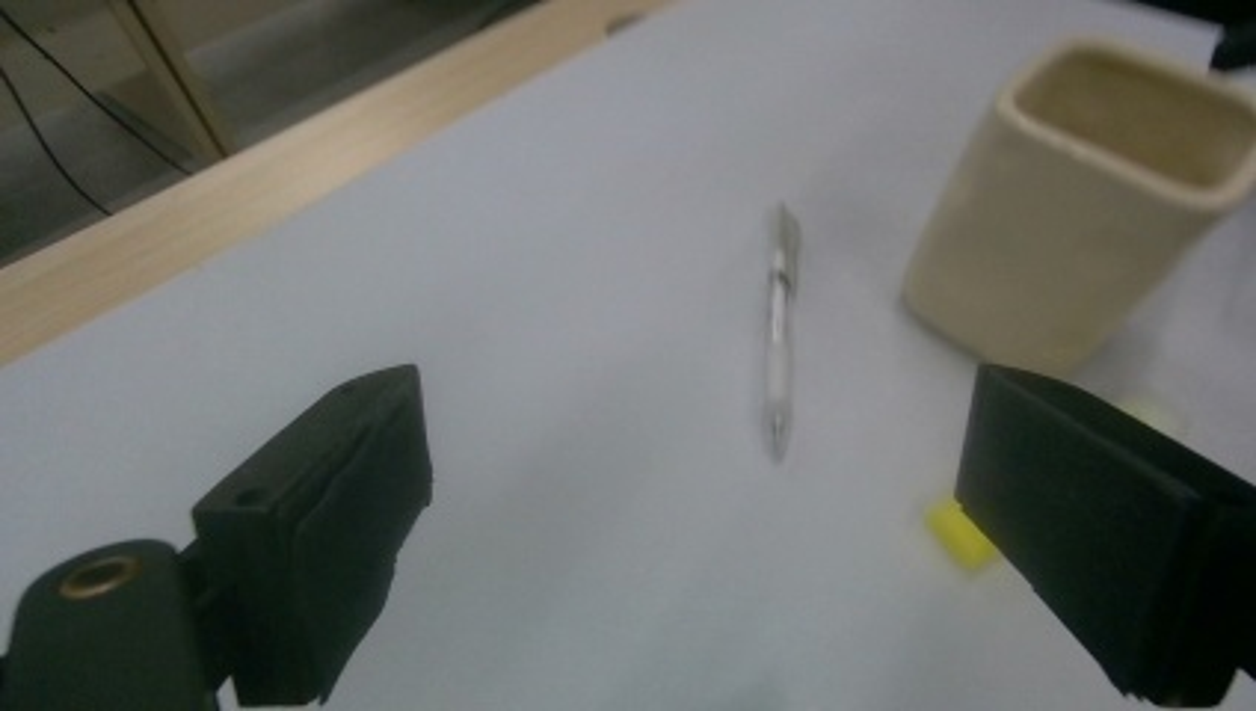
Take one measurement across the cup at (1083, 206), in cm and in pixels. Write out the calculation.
Physical size ~ 8.0 cm
Edges: (991, 114), (1156, 279)
Size in the image = sqrt((1156 - 991)**2 + (279 - 114)**2) = 233 px
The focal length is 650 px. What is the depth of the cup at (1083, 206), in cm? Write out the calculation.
Distance from the camera = focal length * physical size / size in the image = 650 * 8.0 / 233 = 22.3 cm
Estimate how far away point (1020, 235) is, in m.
0.23
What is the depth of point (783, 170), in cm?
36.6
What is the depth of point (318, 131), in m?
0.42
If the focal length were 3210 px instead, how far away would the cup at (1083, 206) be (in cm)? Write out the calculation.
Distance from the camera = focal length * physical size / size in the image = 3210 * 8.0 / 233 = 110.2 cm
